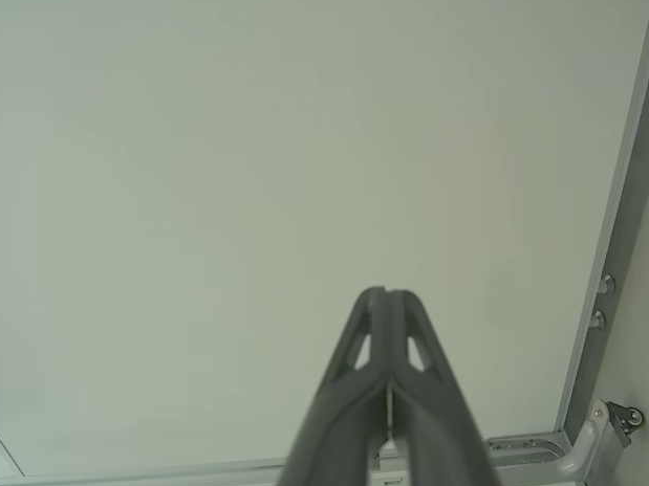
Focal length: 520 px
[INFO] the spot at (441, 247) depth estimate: 84.0 cm.
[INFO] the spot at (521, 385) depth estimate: 99.7 cm.
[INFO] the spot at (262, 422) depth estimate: 104.1 cm.
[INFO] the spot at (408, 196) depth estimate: 79.6 cm.
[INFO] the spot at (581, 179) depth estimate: 77.4 cm.
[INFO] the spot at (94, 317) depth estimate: 90.7 cm.
